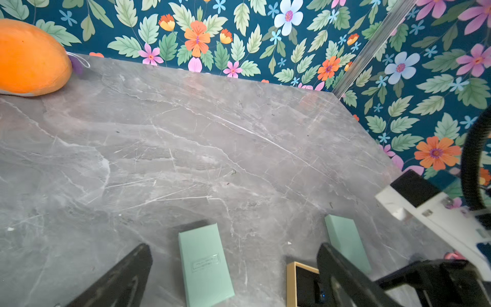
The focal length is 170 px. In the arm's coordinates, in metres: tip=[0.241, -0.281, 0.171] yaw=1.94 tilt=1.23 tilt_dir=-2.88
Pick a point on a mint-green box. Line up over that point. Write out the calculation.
Mint-green box: pixel (208, 286)
Going straight down, the gripper lands at: (202, 287)
Offset right in the picture ≈ 0.007 m
Offset up in the picture ≈ 0.002 m
Picture right, in the arm's axes = (cos(yaw), sin(yaw)) = (cos(1.94), sin(1.94)) = (-0.361, 0.933)
Picture up, in the arm's axes = (-sin(yaw), cos(yaw)) = (-0.933, -0.361)
Move = offset right × picture right + offset up × picture up = 0.007 × (-0.361, 0.933) + 0.002 × (-0.933, -0.361) = (-0.004, 0.006) m
Goal = tip + move = (0.241, -0.281) + (-0.004, 0.006) = (0.237, -0.275) m
Distance to move = √((-0.004)² + 0.006²) = 0.007 m
Lined up already (within 0.02 m)? 0.007 < 0.02, so yes
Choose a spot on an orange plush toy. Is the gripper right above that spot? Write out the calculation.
Orange plush toy: pixel (34, 61)
Going straight down, the gripper lands at: (202, 287)
Offset right in the picture ≈ -0.299 m
Offset up in the picture ≈ 0.254 m
Picture right, in the arm's axes = (cos(yaw), sin(yaw)) = (cos(1.94), sin(1.94)) = (-0.361, 0.933)
Picture up, in the arm's axes = (-sin(yaw), cos(yaw)) = (-0.933, -0.361)
Move = offset right × picture right + offset up × picture up = -0.299 × (-0.361, 0.933) + 0.254 × (-0.933, -0.361) = (-0.129, -0.371) m
Goal = tip + move = (0.241, -0.281) + (-0.129, -0.371) = (0.112, -0.652) m
Distance to move = √((-0.129)² + (-0.371)²) = 0.393 m
Lined up (within 0.02 m)? 0.393 ≥ 0.02, so no
